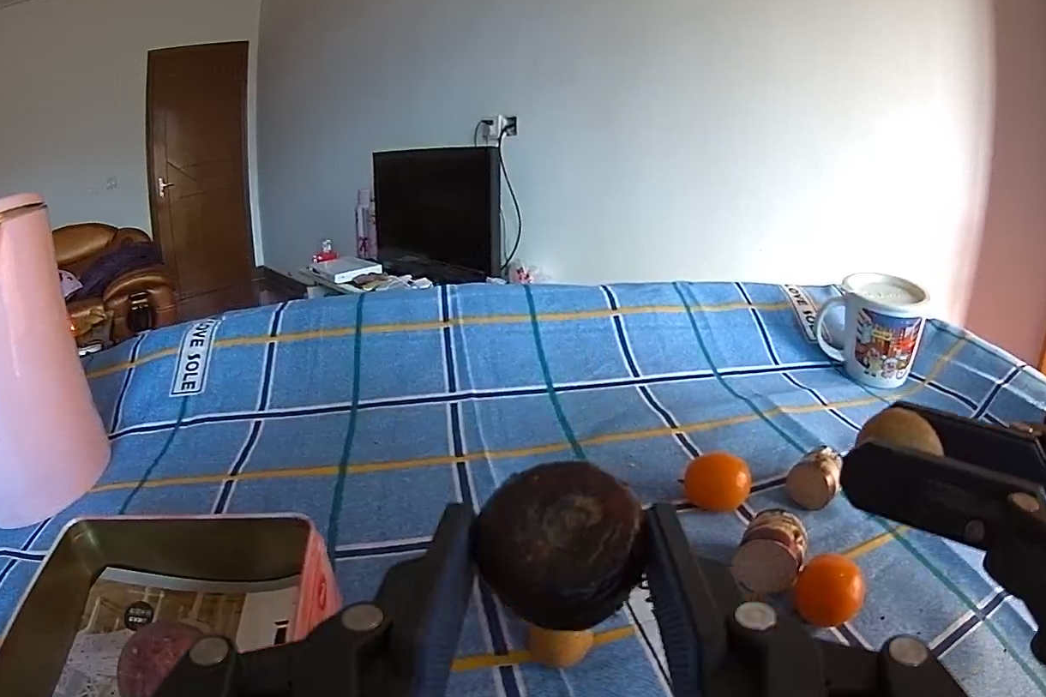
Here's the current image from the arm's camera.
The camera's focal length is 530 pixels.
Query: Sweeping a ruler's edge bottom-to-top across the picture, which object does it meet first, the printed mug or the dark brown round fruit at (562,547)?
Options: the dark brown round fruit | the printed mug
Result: the dark brown round fruit
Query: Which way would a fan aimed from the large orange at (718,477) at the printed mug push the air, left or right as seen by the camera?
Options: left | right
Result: right
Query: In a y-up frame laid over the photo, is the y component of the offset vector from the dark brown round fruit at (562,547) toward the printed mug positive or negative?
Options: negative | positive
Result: positive
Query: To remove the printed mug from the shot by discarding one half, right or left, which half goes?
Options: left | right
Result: right
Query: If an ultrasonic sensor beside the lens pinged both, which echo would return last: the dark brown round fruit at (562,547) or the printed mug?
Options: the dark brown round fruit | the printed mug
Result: the printed mug
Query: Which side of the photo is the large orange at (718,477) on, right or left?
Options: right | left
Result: right
